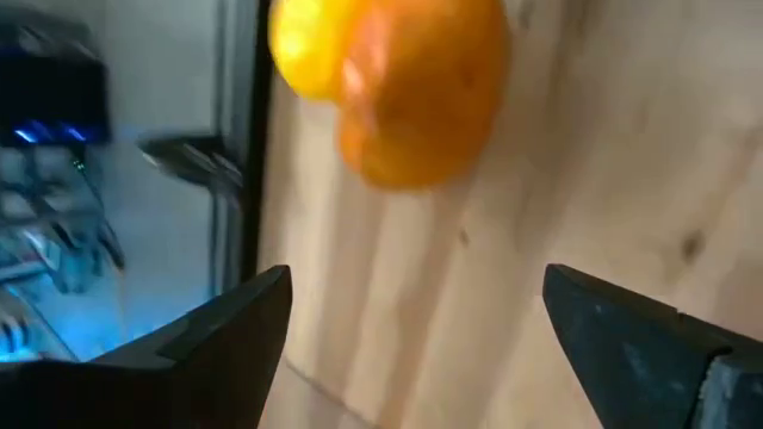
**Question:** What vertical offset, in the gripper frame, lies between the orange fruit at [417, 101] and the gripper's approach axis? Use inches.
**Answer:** up 1.8 inches

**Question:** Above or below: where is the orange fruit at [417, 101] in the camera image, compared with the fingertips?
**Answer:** above

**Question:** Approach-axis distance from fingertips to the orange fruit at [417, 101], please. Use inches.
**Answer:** 1.7 inches

